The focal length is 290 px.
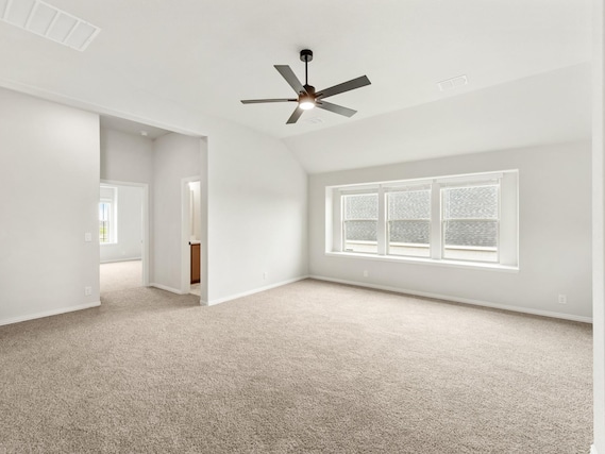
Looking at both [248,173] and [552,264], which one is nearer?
[552,264]

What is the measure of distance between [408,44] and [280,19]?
124 cm

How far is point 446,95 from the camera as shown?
383 cm

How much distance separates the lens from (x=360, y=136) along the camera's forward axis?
520 cm

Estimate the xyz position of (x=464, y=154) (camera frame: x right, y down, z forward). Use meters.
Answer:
(2.72, -1.22, 4.86)

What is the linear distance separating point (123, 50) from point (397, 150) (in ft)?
13.8

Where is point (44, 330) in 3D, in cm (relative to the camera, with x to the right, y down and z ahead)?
(-320, 128, 362)

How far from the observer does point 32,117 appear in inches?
158

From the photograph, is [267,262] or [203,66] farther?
[267,262]

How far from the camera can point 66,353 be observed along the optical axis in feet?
9.81

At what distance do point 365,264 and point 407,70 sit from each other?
3797mm

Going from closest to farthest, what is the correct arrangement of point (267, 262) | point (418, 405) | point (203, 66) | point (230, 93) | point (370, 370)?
1. point (418, 405)
2. point (370, 370)
3. point (203, 66)
4. point (230, 93)
5. point (267, 262)

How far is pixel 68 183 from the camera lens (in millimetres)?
4401

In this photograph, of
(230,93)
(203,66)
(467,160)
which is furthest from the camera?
(467,160)

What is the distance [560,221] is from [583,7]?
288 centimetres

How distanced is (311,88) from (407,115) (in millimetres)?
2258

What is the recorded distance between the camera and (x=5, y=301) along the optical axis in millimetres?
3833

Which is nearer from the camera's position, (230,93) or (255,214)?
(230,93)

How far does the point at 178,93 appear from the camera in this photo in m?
3.86

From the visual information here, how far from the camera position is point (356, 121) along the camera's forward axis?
488 cm

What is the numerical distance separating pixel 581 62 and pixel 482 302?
341 cm

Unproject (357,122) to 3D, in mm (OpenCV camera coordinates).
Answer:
(939, -1764, 4904)

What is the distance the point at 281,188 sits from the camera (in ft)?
20.1
